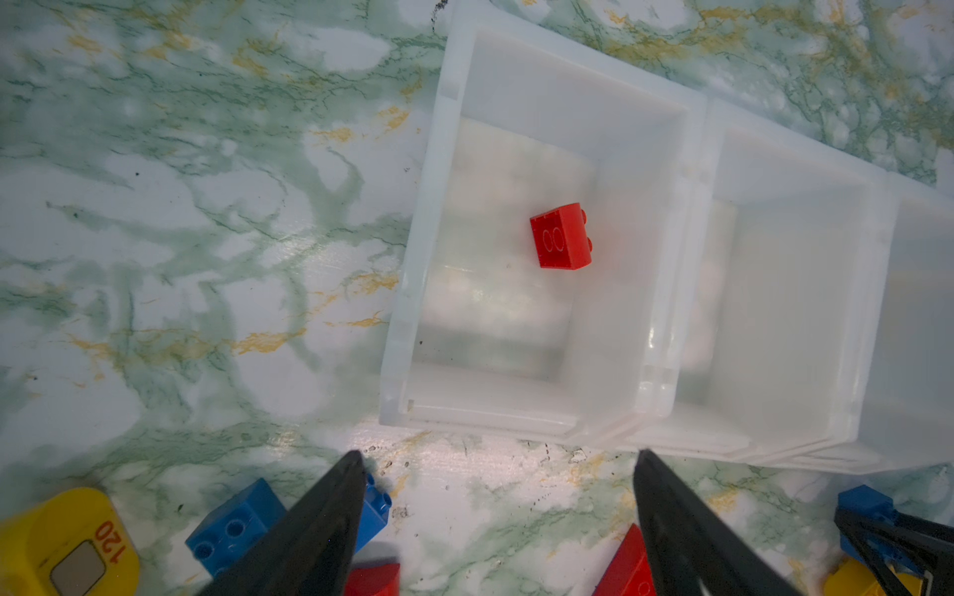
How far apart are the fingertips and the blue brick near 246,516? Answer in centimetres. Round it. 16
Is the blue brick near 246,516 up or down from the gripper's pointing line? down
